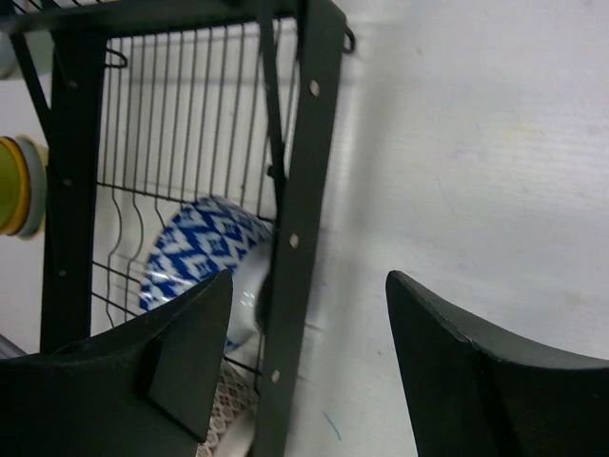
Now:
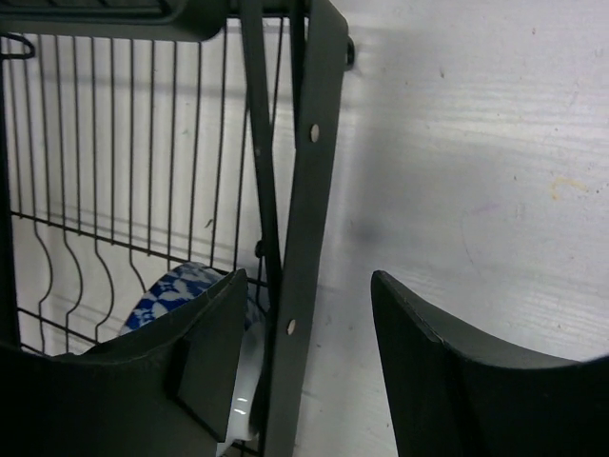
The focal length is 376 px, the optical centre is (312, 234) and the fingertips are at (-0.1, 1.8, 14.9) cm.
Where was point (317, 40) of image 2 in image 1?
[316, 19]
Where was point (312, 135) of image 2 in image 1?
[312, 88]
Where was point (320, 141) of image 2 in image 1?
[320, 97]
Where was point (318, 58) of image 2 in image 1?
[317, 29]
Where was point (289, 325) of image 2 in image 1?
[291, 237]
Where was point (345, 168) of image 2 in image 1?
[347, 134]
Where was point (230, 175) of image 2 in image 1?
[258, 145]
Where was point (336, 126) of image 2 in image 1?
[336, 91]
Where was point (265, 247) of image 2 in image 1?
[274, 170]
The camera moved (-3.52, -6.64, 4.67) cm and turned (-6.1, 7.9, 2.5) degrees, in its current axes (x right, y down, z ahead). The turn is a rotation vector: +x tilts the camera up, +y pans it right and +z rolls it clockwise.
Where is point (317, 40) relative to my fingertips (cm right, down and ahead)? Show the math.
Match in image 1: (316, 19)
Lens distortion: small
Corrected for the turn = (316, 19) rotated by (6.1, -7.9, -2.5) degrees = (251, -39)
Disparity in y = -39 − 40 = -79 px
Pixels from centre = -39 − 234 = -273 px
Depth = (focal length × move down − pixels from centre × move ahead) ÷ disparity = (376 × (-6.64) − (-273) × 4.67) ÷ (-79) = (-2496.64 − (-1274.91)) ÷ (-79) = -1221.73 ÷ (-79) = 15.5 cm
Right of the camera = (x − centre x) × depth ÷ focal length = (317 − 312) × 15.5 ÷ 376 = 0.2 cm
Down from the camera = (y − centre y) × depth ÷ focal length = (40 − 234) × 15.5 ÷ 376 = -8.0 cm
Offset = (right, down, depth) − fingertips = (0.2, -8.0, 15.5) − (-0.1, 1.8, 14.9) = (0.3, -9.8, 0.6) cm
Between the fingers? no
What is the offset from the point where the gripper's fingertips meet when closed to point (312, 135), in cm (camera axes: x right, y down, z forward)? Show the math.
Match in image 1: (312, 88)
Lens distortion: small
Corrected for the turn = (312, 88) rotated by (6.1, -7.9, -2.5) degrees = (251, 39)
Disparity in y = 39 − 135 = -96 px
Pixels from centre = 39 − 234 = -195 px
Depth = (focal length × move down − pixels from centre × move ahead) ÷ disparity = (376 × (-6.64) − (-195) × 4.67) ÷ (-96) = (-2496.64 − (-910.65)) ÷ (-96) = -1585.99 ÷ (-96) = 16.5 cm
Right of the camera = (x − centre x) × depth ÷ focal length = (312 − 312) × 16.5 ÷ 376 = 0.0 cm
Down from the camera = (y − centre y) × depth ÷ focal length = (135 − 234) × 16.5 ÷ 376 = -4.3 cm
Offset = (right, down, depth) − fingertips = (0.0, -4.3, 16.5) − (-0.1, 1.8, 14.9) = (0.1, -6.1, 1.6) cm
Between the fingers? no
